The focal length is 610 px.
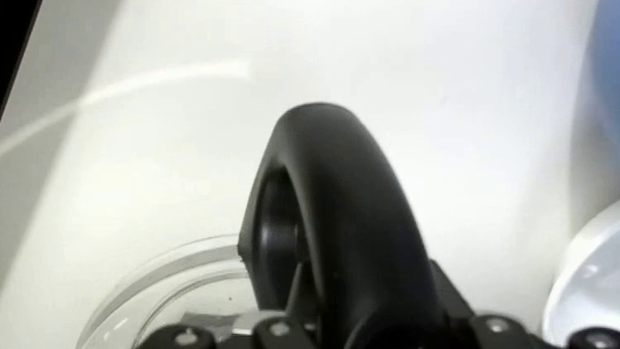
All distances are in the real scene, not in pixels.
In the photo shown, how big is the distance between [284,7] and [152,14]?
49 millimetres

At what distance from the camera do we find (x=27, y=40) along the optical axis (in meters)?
0.219

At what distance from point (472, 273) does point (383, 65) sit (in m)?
0.142

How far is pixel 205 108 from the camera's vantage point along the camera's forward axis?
0.248 meters

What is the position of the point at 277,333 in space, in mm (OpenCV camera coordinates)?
(-7, 33, 122)

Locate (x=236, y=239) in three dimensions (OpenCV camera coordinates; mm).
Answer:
(-35, 31, 288)

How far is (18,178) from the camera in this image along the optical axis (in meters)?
0.248

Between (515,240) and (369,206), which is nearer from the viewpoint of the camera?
(369,206)

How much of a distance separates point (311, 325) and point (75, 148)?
155 mm

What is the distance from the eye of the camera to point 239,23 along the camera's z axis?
23.2 centimetres

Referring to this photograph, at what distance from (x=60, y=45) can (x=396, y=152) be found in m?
0.149

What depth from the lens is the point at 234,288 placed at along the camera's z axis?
30.7 cm

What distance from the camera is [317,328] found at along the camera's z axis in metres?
0.133

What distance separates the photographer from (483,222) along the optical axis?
31.7 cm

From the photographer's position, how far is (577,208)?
0.324 m

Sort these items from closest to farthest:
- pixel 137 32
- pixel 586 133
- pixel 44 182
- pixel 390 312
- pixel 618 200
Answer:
pixel 390 312, pixel 137 32, pixel 44 182, pixel 586 133, pixel 618 200

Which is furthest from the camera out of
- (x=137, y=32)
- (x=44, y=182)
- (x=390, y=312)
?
(x=44, y=182)

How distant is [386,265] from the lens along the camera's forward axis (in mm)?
137

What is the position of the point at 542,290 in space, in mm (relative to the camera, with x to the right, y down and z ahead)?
(133, 67, 359)

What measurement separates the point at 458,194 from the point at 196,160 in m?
0.128

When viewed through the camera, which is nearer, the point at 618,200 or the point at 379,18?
the point at 379,18

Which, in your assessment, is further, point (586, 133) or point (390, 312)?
point (586, 133)

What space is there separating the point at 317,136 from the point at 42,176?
0.140 meters
